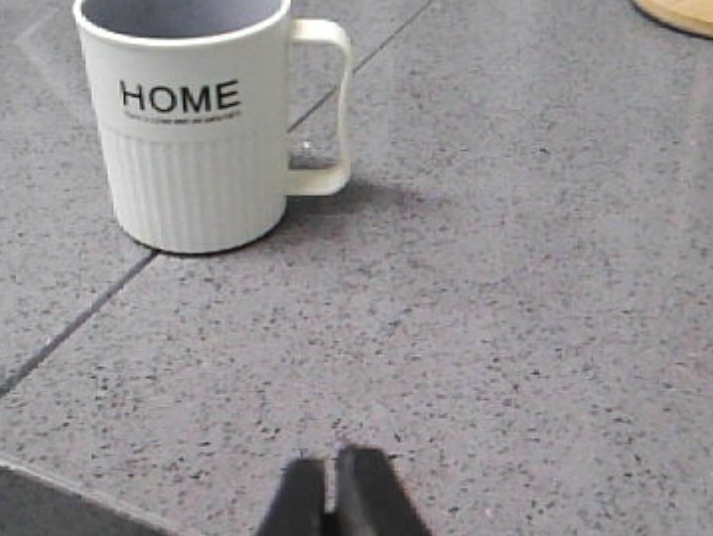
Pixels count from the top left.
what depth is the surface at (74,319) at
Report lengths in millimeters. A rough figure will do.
The depth of the surface at (74,319) is 371 mm.
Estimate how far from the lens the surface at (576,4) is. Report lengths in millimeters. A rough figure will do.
The surface at (576,4) sits 627 mm from the camera.
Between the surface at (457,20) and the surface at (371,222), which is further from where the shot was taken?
Comparing how far the surface at (371,222) and the surface at (457,20) are from the camera, the farther is the surface at (457,20).
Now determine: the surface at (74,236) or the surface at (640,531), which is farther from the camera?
Between the surface at (74,236) and the surface at (640,531), the one lying at greater depth is the surface at (74,236).
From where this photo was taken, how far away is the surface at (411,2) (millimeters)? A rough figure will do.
From where the picture was taken, the surface at (411,2) is about 629 mm away.
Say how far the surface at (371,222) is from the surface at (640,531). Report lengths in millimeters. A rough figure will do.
Going straight from the surface at (371,222) to the surface at (640,531) covers 181 mm.
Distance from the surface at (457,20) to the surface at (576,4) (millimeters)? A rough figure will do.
The surface at (457,20) lies at a distance from the surface at (576,4) of about 82 mm.
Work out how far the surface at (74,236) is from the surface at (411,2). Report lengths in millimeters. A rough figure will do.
The surface at (411,2) lies at a distance from the surface at (74,236) of about 306 mm.
